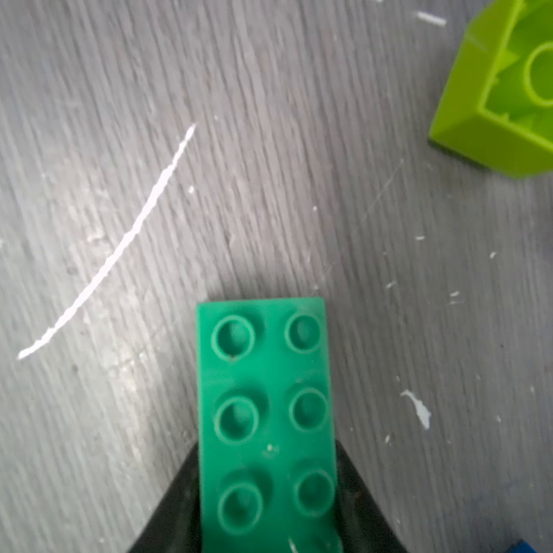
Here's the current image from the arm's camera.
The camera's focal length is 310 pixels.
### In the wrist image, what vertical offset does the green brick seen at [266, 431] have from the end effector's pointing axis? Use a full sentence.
Measured in the wrist cam image, the green brick seen at [266, 431]'s vertical distance from the end effector's aim line is 1.1 inches up.

